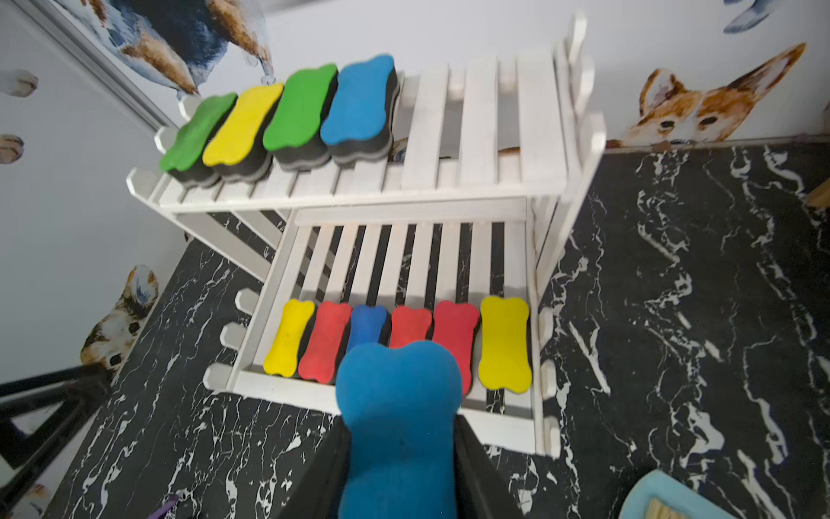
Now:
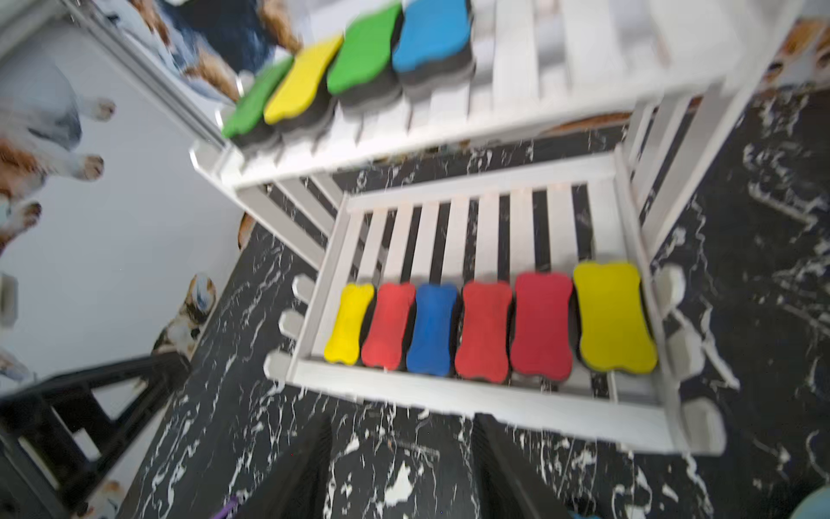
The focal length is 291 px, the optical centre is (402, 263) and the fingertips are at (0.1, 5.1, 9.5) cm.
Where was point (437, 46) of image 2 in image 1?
[357, 131]
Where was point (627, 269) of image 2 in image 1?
[521, 305]
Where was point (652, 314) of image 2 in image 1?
[533, 345]
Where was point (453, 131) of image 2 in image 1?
[370, 199]
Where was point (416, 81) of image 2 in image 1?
[341, 154]
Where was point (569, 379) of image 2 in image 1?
[470, 394]
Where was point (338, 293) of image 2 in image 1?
[280, 308]
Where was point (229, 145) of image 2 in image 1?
[167, 176]
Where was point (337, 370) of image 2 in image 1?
[275, 381]
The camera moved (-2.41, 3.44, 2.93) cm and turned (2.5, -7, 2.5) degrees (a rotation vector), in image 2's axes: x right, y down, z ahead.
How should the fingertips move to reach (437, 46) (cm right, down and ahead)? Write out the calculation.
In image 1: (357, 131)
Lens distortion: small
With the camera's turn undone = (357, 131) rotated by (-2.5, 7, -2.5) degrees = (388, 149)
Parallax in y = 149 − 46 = 103 px
Pixels from centre = 149 − 263 = -114 px
Depth = (focal length × move down − pixels from centre × move ahead) / parallax = (291 × 3.44 − (-114) × 2.93) / 103 = (1001.04 − (-334.02)) / 103 = 1335.06 / 103 = 13.0 cm
Right of the camera ≈ 1.6 cm
Down from the camera ≈ -9.1 cm
From the fingertips = (right, down, depth) − fingertips = (1.6, -9.1, 13.0) − (0.1, 5.1, 9.5) = (1.5, -14.2, 3.5) cm
Between the fingers? no
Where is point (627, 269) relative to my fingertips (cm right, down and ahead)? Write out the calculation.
In image 1: (521, 305)
Lens distortion: small
With the camera's turn undone = (521, 305) rotated by (-2.5, 7, -2.5) degrees = (568, 315)
Parallax in x = 568 − 627 = -59 px
Pixels from centre = 568 − 402 = 166 px
Depth = (focal length × move right − pixels from centre × move ahead) / parallax = (291 × (-2.41) − 166 × 2.93) / (-59) = (-701.31 − 486.38) / (-59) = -1187.69 / (-59) = 20.1 cm
Right of the camera = (x − centre x) × depth / focal length = (627 − 402) × 20.1 / 291 = 15.5 cm
Down from the camera = (y − centre y) × depth / focal length = (269 − 263) × 20.1 / 291 = 0.4 cm
From the fingertips = (right, down, depth) − fingertips = (15.5, 0.4, 20.1) − (0.1, 5.1, 9.5) = (15.4, -4.7, 10.6) cm
Between the fingers? no
